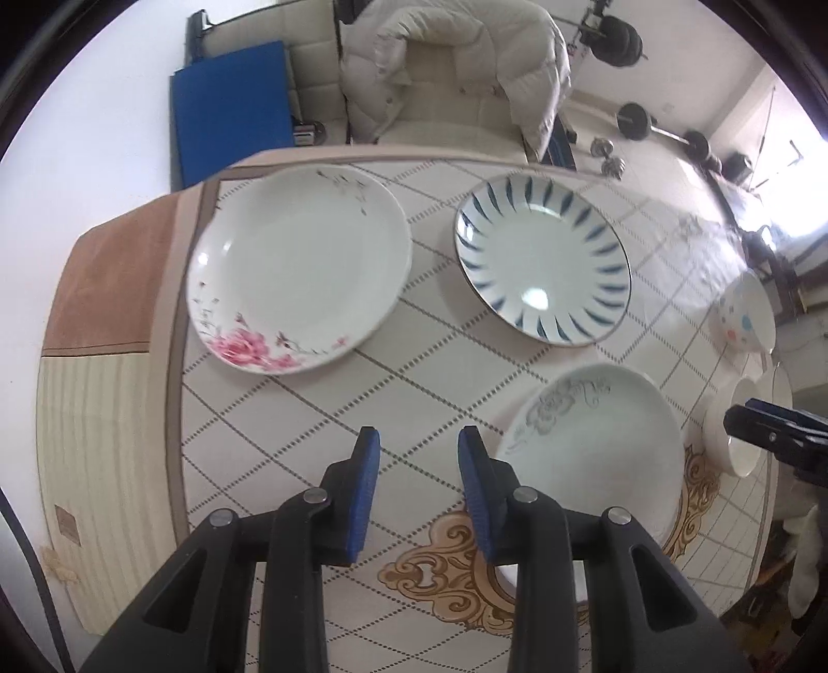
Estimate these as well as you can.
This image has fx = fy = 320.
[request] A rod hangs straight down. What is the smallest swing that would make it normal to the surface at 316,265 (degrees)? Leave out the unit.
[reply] 0
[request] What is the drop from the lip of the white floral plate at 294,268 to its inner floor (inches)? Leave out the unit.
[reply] 0.8
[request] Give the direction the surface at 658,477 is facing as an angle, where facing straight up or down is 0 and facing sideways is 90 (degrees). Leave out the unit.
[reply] 31
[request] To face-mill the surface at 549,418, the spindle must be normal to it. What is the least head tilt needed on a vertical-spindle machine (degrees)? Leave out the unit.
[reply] 31
